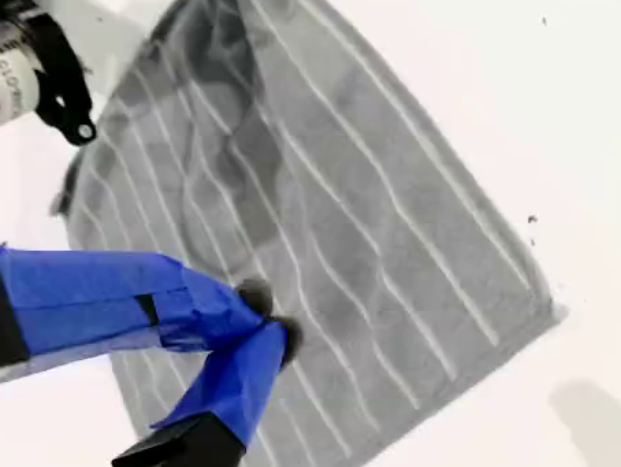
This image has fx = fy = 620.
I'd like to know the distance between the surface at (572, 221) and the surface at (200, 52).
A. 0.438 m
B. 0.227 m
B
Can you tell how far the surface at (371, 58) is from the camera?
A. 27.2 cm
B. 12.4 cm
A
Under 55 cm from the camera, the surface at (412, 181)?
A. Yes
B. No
A
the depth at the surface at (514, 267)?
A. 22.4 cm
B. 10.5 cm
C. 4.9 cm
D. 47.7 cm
A
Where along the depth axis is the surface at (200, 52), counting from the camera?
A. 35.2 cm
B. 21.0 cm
A
